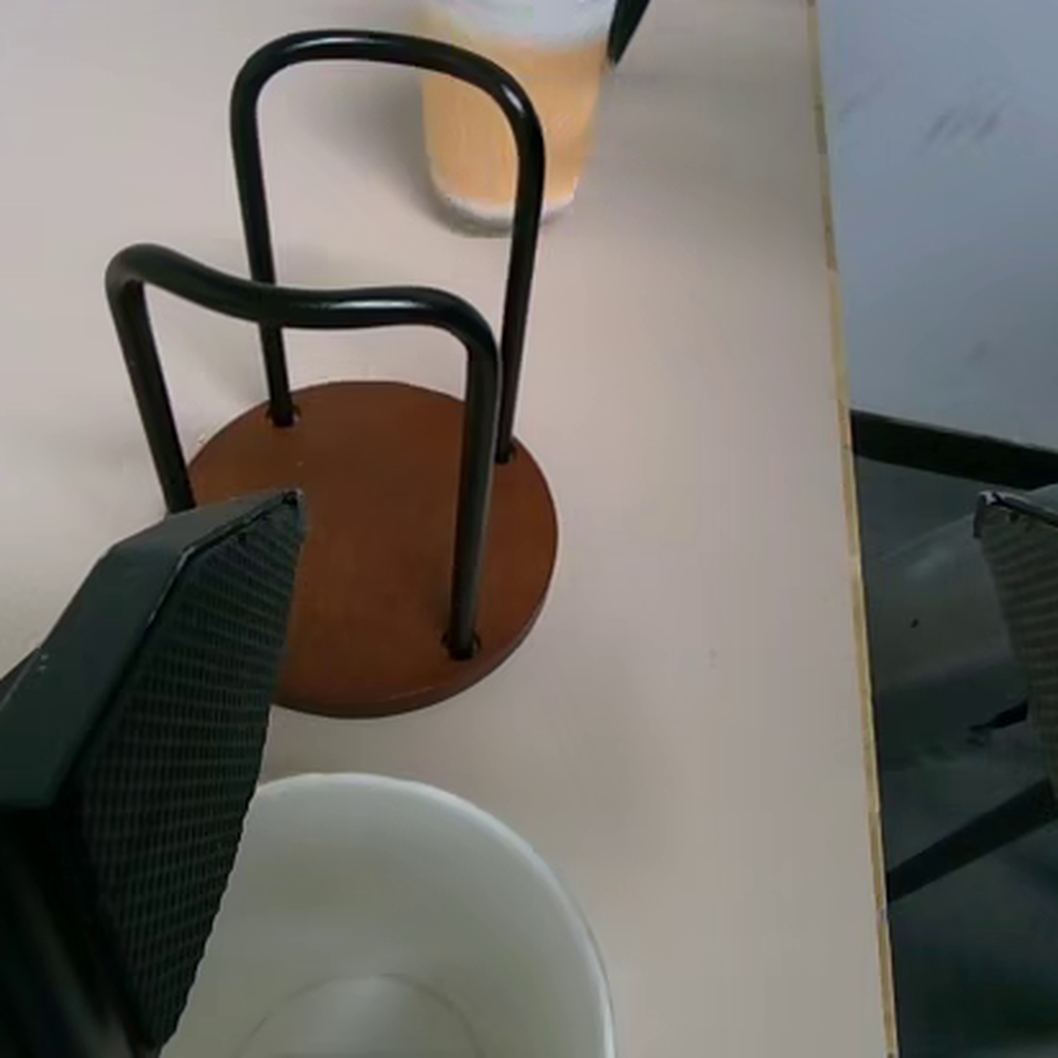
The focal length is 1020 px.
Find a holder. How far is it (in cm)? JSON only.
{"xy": [388, 641], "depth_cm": 24.9}
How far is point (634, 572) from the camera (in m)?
0.278
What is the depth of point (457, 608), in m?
0.232
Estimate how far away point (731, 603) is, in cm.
27.5
